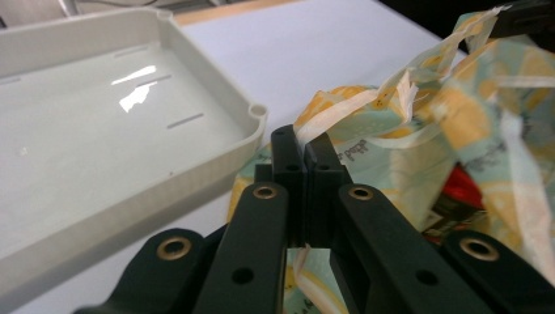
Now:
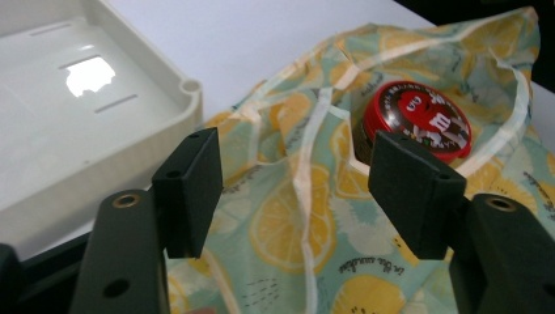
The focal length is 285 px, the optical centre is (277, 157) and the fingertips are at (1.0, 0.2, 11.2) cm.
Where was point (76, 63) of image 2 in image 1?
[151, 82]
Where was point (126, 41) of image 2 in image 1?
[197, 65]
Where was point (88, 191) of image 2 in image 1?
[165, 199]
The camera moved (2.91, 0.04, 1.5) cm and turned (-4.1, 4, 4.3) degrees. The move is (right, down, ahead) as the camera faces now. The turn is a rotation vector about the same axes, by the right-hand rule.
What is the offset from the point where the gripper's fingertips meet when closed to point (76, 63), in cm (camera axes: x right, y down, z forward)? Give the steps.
In image 1: (151, 82)
Lens distortion: small
With the camera's turn undone = (151, 82) rotated by (4.1, -4, -4.3) degrees = (117, 68)
Shift in x = 117 - 76 = 41 px
Pixels from centre = 117 - 277 = -160 px
Depth = (focal length * move right - pixels from centre * move ahead) / shift = (285 * 2.91 - (-160) * 1.5) / 41 = (829.35 - (-240)) / 41 = 1069.35 / 41 = 26.1 cm
Right of the camera ≈ -18.6 cm
Down from the camera ≈ -8.7 cm
Offset = (right, down, depth) - fingertips = (-18.6, -8.7, 26.1) - (1.0, 0.2, 11.2) = (-19.6, -8.9, 14.9) cm
Is that point where the fingertips would close? no
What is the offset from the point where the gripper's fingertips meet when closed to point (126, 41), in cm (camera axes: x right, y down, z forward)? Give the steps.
In image 1: (197, 65)
Lens distortion: small
With the camera's turn undone = (197, 65) rotated by (4.1, -4, -4.3) degrees = (165, 47)
Shift in x = 165 - 126 = 39 px
Pixels from centre = 165 - 277 = -112 px
Depth = (focal length * move right - pixels from centre * move ahead) / shift = (285 * 2.91 - (-112) * 1.5) / 39 = (829.35 - (-168)) / 39 = 997.35 / 39 = 25.6 cm
Right of the camera ≈ -13.7 cm
Down from the camera ≈ -10.5 cm
Offset = (right, down, depth) - fingertips = (-13.7, -10.5, 25.6) - (1.0, 0.2, 11.2) = (-14.7, -10.7, 14.4) cm
Is that point where the fingertips would close? no
